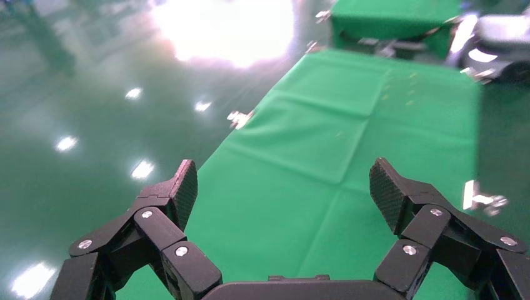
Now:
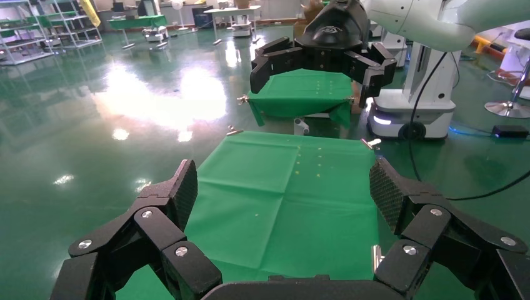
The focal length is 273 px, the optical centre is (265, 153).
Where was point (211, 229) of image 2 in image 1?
[292, 142]
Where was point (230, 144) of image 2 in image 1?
[311, 62]
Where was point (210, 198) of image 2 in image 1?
[291, 111]
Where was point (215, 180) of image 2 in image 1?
[296, 95]
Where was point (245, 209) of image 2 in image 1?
[327, 128]
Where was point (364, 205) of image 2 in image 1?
[459, 139]
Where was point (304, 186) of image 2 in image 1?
[391, 112]
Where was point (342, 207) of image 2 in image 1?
[435, 138]
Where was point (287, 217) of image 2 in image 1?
[372, 141]
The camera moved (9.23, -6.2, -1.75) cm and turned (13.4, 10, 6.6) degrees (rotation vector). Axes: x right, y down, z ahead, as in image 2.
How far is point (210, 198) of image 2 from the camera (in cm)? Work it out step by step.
Same point in image 1: (291, 111)
Lens distortion: small
Without the rotation = (291, 111) rotated by (-13.4, -10, -6.6) degrees = (242, 175)
Parallax in x = 242 - 210 = 32 px
Pixels from centre = 242 - 265 = -23 px
Depth = (focal length · move right - pixels from centre · move ahead) / parallax = (273 · 9.23 - (-23) · (-1.75)) / 32 = (2519.79 - 40.25) / 32 = 2479.54 / 32 = 77.5 cm
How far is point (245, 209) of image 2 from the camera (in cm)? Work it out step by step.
Same point in image 1: (327, 128)
Lens distortion: small
Without the rotation = (327, 128) rotated by (-13.4, -10, -6.6) degrees = (279, 188)
Parallax in x = 279 - 245 = 34 px
Pixels from centre = 279 - 265 = 14 px
Depth = (focal length · move right - pixels from centre · move ahead) / parallax = (273 · 9.23 - 14 · (-1.75)) / 34 = (2519.79 - (-24.5)) / 34 = 2544.29 / 34 = 74.8 cm
